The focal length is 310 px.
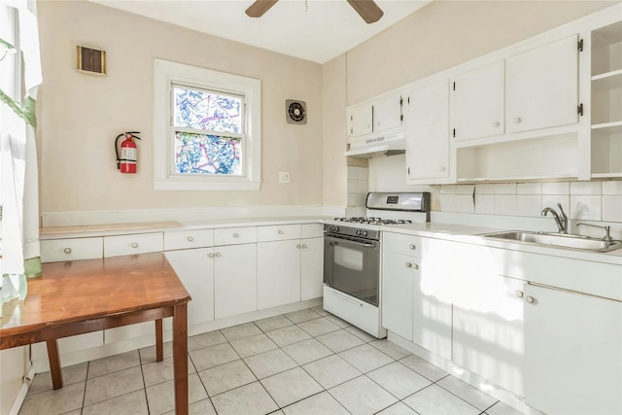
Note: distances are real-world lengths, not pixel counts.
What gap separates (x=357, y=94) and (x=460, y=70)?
4.10 ft

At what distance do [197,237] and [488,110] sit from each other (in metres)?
2.36

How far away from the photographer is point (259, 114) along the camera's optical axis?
3375 mm

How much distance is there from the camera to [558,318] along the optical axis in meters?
1.51

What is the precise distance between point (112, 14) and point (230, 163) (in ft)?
5.16

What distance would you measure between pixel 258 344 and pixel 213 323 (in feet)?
1.68

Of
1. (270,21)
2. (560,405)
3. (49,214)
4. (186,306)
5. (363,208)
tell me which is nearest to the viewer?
(186,306)

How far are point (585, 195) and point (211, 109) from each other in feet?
10.2

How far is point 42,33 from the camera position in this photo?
2.38 metres

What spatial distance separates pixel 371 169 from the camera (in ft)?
11.5

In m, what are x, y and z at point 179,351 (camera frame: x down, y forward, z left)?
(0.57, 1.24, 0.52)

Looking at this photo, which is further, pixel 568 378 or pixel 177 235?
pixel 177 235

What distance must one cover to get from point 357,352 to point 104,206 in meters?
2.35

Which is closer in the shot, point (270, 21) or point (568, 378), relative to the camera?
point (568, 378)

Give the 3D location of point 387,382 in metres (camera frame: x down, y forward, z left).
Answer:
(1.10, 1.98, -0.48)

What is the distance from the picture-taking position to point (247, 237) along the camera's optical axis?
2836 millimetres

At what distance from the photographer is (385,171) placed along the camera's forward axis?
330 cm

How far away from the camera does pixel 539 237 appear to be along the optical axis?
6.64 ft

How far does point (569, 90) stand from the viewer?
1.75 meters

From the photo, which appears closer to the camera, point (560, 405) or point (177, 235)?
point (560, 405)

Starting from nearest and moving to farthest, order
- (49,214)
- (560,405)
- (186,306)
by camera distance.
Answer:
(186,306) < (560,405) < (49,214)

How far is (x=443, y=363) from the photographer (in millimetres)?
2125

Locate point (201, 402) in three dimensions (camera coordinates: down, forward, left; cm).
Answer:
(112, 180, 63)
